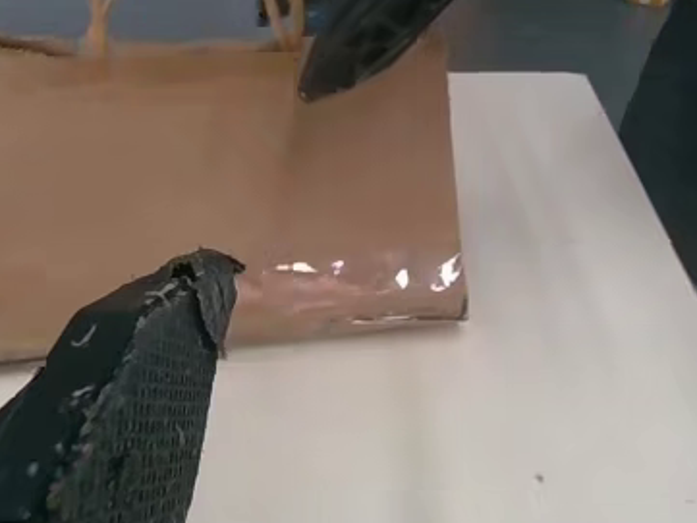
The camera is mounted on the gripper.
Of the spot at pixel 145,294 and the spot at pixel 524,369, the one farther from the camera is the spot at pixel 524,369.
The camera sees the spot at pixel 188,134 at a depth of 282 millimeters.
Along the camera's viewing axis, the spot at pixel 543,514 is 255 millimeters out.
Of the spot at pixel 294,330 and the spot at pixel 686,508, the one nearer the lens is the spot at pixel 686,508.
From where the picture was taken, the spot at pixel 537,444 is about 278 millimeters away.
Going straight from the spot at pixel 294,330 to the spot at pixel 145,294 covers 236 millimeters.
